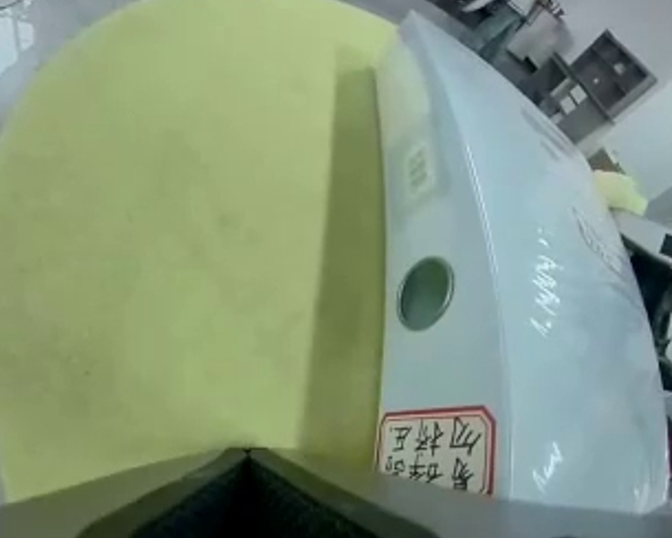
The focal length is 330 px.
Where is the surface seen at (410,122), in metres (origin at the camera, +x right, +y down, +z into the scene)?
(0.044, -0.081, 0.184)

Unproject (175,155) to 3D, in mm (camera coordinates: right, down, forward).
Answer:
(-68, -52, 131)

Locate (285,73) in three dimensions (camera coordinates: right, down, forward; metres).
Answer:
(-0.028, -0.129, 0.203)

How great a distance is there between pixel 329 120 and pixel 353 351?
0.463ft

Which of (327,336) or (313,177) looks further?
(313,177)

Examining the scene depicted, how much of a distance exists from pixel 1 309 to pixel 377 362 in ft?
0.47

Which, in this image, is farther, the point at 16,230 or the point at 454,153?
the point at 454,153

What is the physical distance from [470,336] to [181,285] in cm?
10.1

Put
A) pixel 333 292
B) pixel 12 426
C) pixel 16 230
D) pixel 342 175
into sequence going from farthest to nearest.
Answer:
pixel 342 175
pixel 333 292
pixel 16 230
pixel 12 426

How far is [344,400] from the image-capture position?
126 mm

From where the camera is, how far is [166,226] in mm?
115

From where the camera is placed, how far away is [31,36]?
87.4cm

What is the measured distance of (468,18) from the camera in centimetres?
342.6

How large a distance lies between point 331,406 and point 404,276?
63 mm

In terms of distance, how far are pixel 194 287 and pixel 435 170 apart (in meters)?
0.12

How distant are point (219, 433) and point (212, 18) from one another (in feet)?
0.86

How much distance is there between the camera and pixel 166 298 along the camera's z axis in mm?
104

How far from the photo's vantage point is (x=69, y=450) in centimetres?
6.9

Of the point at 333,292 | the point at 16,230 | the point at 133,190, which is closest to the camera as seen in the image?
the point at 16,230

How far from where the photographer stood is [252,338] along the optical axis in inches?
4.58

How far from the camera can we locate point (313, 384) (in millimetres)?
122

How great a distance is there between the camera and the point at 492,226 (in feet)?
0.42
